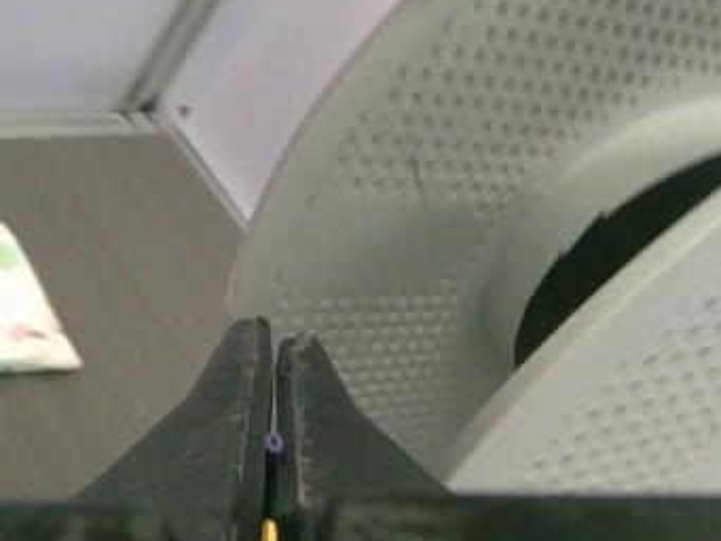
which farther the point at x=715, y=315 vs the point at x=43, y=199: The point at x=43, y=199.
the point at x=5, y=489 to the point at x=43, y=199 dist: 10.9 inches.
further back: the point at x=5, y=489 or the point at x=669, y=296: The point at x=5, y=489.
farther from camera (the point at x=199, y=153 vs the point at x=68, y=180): The point at x=199, y=153.
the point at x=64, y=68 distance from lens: 34.0 inches.
